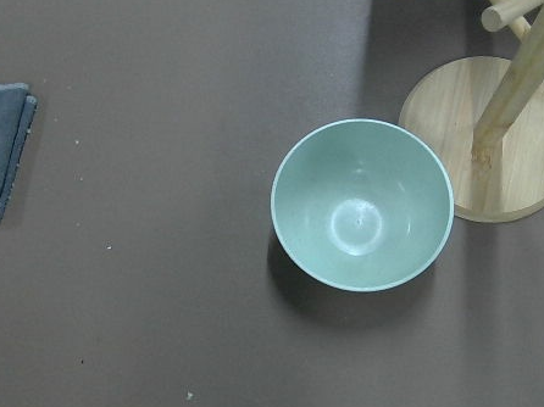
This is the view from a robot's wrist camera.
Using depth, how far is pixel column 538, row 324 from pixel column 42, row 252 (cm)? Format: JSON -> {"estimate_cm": 40.8}
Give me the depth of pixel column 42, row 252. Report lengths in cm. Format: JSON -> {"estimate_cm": 48.3}
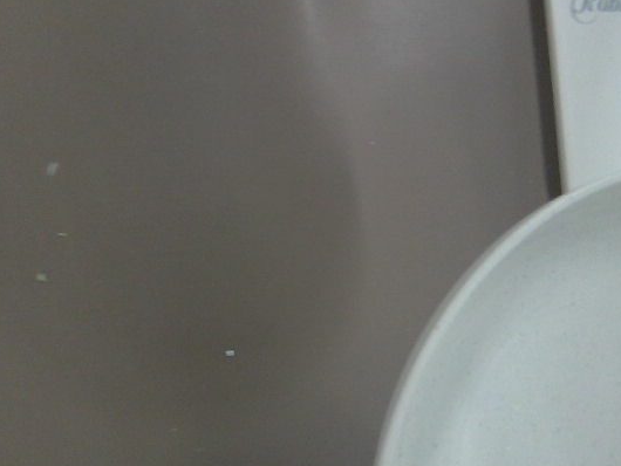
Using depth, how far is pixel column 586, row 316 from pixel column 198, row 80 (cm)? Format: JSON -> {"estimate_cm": 24.3}
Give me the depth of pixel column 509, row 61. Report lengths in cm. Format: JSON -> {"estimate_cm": 38.7}
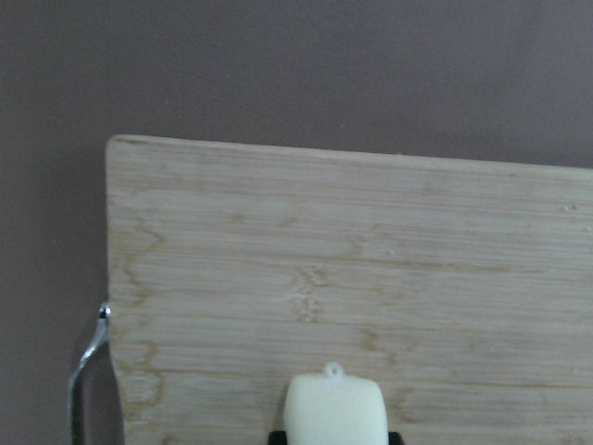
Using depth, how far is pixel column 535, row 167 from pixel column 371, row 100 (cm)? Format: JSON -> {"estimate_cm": 6.5}
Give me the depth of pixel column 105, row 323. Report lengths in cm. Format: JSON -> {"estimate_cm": 16.0}
